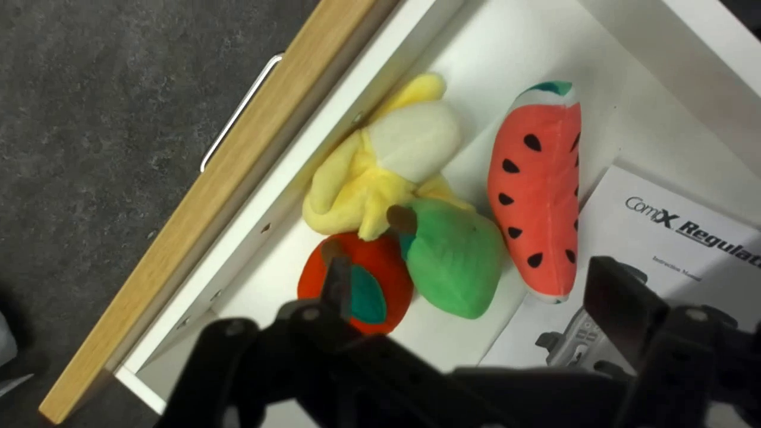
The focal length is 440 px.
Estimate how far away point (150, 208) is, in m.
1.246
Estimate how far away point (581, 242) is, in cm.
30.0
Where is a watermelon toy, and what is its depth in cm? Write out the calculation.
Position in the image: (535, 153)
Endpoints: (488, 190), (577, 192)
Apparent size = √((577 - 488)² + (192 - 190)²) = 89 px
Actual size ≈ 5.2 cm
Depth = focal length × actual size / apparent size = 440 × 5.2 / 89 = 25.7 cm
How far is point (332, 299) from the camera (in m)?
0.126
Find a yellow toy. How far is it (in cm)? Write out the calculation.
Position in the image: (379, 171)
Endpoints: (311, 183), (461, 137)
Apparent size = √((461 - 311)² + (183 - 137)²) = 157 px
Actual size ≈ 9.1 cm
Depth = focal length × actual size / apparent size = 440 × 9.1 / 157 = 25.5 cm
